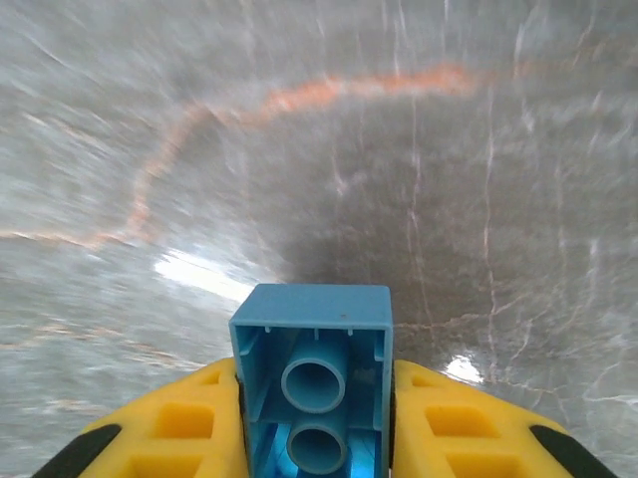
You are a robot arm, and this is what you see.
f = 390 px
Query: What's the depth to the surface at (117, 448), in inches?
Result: 2.2 in
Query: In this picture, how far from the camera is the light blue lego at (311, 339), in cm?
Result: 8.2 cm
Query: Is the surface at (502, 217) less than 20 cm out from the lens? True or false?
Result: True
